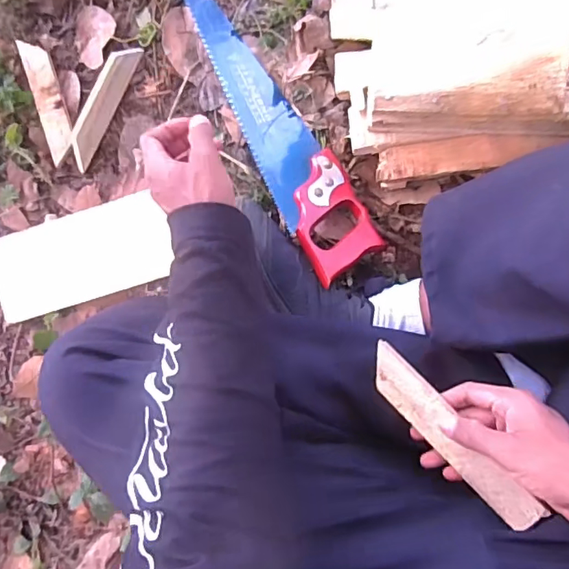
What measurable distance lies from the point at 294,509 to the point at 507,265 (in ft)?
0.89

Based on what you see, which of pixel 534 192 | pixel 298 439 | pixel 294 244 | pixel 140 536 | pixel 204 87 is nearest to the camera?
pixel 140 536

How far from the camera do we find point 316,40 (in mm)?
568

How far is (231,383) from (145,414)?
0.08m

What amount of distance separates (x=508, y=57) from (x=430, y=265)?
0.21 meters

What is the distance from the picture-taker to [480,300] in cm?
46.0

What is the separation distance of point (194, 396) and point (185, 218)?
0.459ft

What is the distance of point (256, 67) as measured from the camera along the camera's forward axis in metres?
0.60

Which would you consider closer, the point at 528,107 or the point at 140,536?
the point at 140,536

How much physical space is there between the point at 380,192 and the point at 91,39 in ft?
1.37

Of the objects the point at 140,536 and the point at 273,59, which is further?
the point at 273,59

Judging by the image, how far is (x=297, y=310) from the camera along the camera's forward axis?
54.7cm

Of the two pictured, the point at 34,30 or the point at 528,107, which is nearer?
the point at 528,107

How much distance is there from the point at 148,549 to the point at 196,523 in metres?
0.05

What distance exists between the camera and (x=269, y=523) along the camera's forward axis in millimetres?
365

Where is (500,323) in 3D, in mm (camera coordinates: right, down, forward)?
(187, 33, 453)

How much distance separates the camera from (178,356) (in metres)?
0.39

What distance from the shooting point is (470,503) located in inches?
17.81

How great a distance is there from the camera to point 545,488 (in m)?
0.36

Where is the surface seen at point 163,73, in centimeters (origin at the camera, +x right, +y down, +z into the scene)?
(-15.0, -26.3, 62.6)

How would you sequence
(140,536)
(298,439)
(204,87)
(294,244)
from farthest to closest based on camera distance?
(204,87)
(294,244)
(298,439)
(140,536)

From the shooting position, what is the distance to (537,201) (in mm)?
464

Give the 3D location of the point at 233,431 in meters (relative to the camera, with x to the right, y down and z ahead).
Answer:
(-0.036, 0.104, 0.377)
